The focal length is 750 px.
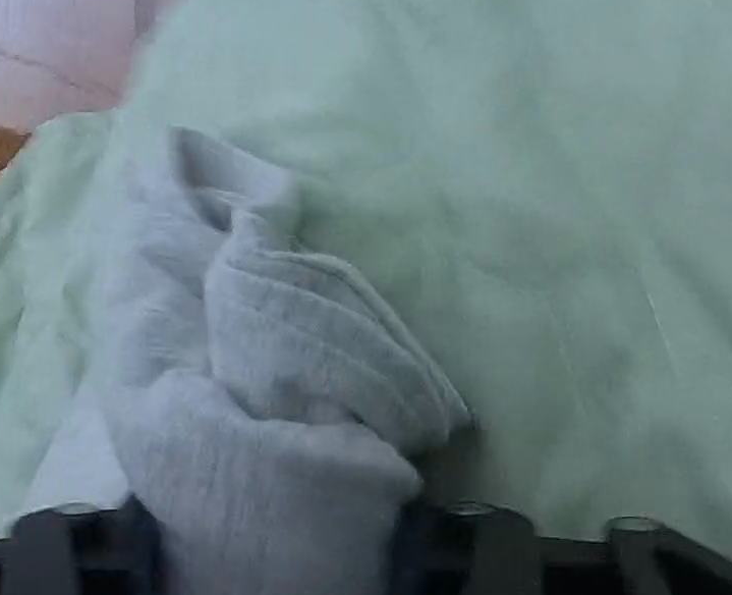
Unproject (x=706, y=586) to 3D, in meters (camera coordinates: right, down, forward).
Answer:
(0.041, 0.033, 0.078)

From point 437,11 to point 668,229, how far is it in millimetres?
97

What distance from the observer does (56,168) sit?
0.33 m

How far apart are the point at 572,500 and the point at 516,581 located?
0.06 meters

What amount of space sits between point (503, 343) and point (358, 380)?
0.174ft

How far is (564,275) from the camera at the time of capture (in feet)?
0.51

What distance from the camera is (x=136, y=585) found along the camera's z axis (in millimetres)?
91

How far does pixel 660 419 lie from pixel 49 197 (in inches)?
11.41

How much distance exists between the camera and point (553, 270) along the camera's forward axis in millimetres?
157

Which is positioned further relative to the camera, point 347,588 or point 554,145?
point 554,145

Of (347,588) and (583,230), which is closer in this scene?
(347,588)

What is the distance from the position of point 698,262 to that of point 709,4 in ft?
0.20

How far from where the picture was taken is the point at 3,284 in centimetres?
34.3

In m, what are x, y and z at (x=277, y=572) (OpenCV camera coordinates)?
(-0.012, 0.039, 0.103)

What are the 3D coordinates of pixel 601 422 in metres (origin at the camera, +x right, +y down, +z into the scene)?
(0.046, 0.024, 0.140)

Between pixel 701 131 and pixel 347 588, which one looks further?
pixel 701 131

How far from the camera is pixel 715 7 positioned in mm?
148

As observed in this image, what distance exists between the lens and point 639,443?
133 mm

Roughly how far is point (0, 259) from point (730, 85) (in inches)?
13.00

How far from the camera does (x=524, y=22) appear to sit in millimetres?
184

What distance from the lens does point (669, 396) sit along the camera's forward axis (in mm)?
133
